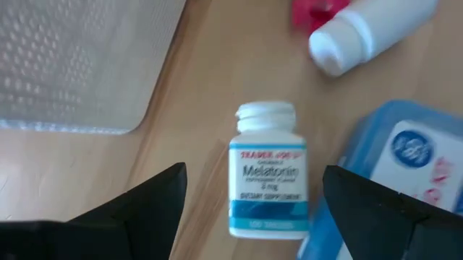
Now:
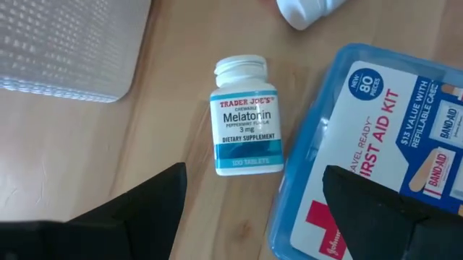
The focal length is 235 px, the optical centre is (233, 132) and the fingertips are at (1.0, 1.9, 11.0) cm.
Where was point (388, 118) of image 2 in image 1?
[440, 191]
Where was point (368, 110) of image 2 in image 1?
[415, 180]
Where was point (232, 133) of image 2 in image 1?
[252, 190]
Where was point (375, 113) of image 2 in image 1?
[423, 184]
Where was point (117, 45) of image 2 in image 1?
[134, 77]
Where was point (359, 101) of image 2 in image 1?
[403, 167]
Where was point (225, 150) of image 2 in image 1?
[242, 208]
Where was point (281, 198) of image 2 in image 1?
out of view
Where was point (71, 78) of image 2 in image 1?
[78, 116]
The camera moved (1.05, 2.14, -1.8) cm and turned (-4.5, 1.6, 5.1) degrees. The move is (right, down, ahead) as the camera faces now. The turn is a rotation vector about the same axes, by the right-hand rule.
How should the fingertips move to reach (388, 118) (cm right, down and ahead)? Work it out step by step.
Same point in image 1: (440, 191)
Lens distortion: small
With the camera's turn undone = (440, 191) rotated by (4.5, -1.6, -5.1) degrees = (429, 153)
Disparity in x = 429 − 388 = 41 px
Pixels from centre = 429 − 233 = 196 px
Depth = (focal length × move right − pixels from centre × move ahead) ÷ disparity = (235 × 1.05 − 196 × (-1.8)) ÷ 41 = (246.75 − (-352.8)) ÷ 41 = 599.55 ÷ 41 = 14.6 cm
Right of the camera ≈ 9.8 cm
Down from the camera ≈ -0.9 cm
From the fingertips = (right, down, depth) − fingertips = (9.8, -0.9, 14.6) − (1.0, 1.9, 11.0) = (8.8, -2.8, 3.6) cm
Would closing now pinch that exact spot? no
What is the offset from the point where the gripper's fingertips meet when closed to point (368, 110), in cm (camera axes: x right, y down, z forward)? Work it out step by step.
Same point in image 1: (415, 180)
Lens distortion: small
With the camera's turn undone = (415, 180) rotated by (4.5, -1.6, -5.1) degrees = (406, 145)
Disparity in x = 406 − 368 = 38 px
Pixels from centre = 406 − 233 = 173 px
Depth = (focal length × move right − pixels from centre × move ahead) ÷ disparity = (235 × 1.05 − 173 × (-1.8)) ÷ 38 = (246.75 − (-311.4)) ÷ 38 = 558.15 ÷ 38 = 14.7 cm
Right of the camera = (x − centre x) × depth ÷ focal length = (368 − 233) × 14.7 ÷ 235 = 8.4 cm
Down from the camera = (y − centre y) × depth ÷ focal length = (110 − 132) × 14.7 ÷ 235 = -1.4 cm
From the fingertips = (right, down, depth) − fingertips = (8.4, -1.4, 14.7) − (1.0, 1.9, 11.0) = (7.4, -3.3, 3.7) cm
Would closing now pinch that exact spot? no
